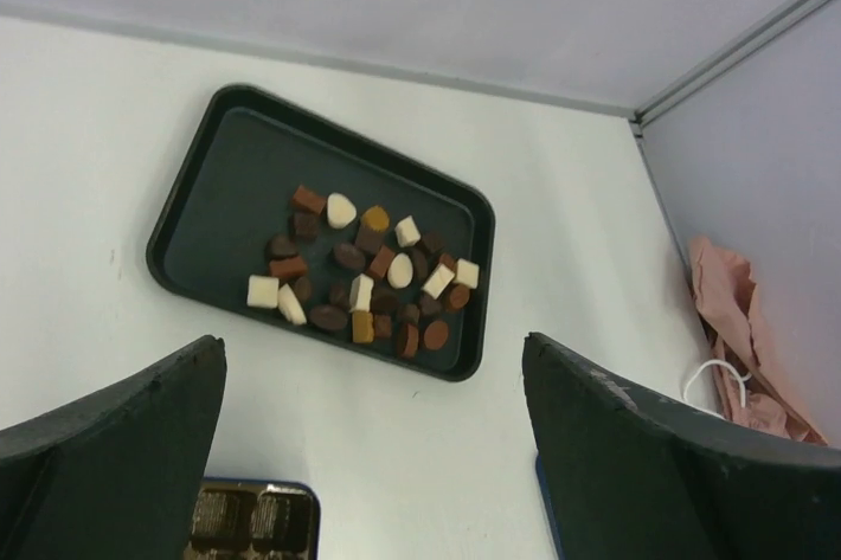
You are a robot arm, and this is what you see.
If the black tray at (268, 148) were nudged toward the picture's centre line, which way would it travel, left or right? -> right
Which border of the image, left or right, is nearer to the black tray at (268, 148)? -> left
